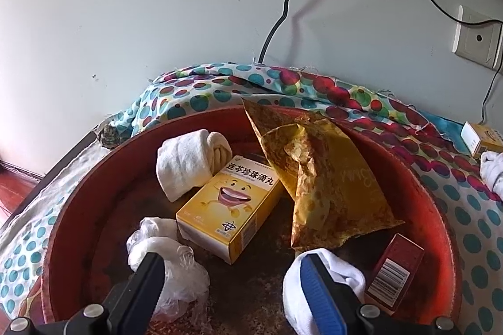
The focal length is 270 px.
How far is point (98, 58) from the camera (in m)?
0.533
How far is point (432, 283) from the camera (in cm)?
15.8
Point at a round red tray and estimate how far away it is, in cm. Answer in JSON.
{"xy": [444, 231], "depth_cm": 16.5}
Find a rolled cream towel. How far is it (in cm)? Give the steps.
Position in the image: (187, 161)
Endpoints: (157, 178), (226, 139)
Apparent span = sqrt((226 - 157)^2 + (178 - 139)^2) = 79 px
True span: about 7.1 cm
Distance from the camera = focal length * true span / apparent span = 270 * 7.1 / 79 = 24.3 cm
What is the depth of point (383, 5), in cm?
29.0
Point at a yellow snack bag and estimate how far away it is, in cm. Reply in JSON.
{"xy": [334, 188], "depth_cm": 19.9}
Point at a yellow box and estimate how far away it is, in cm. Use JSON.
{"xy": [231, 205], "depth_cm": 20.7}
